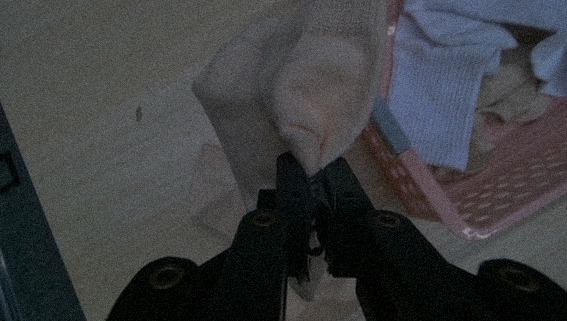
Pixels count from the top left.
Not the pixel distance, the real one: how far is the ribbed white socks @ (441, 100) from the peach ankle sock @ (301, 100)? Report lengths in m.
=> 0.200 m
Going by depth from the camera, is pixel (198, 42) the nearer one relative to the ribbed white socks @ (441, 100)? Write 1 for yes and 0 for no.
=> 0
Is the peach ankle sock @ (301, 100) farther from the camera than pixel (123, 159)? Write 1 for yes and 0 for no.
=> 0
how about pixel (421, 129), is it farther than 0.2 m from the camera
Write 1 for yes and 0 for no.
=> 1
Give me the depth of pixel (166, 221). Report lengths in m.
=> 0.252 m
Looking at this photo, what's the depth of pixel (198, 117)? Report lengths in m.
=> 0.267 m
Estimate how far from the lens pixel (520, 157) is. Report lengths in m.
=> 0.249 m
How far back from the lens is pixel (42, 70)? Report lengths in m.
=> 0.277 m
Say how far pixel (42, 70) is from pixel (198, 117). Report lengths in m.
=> 0.162 m
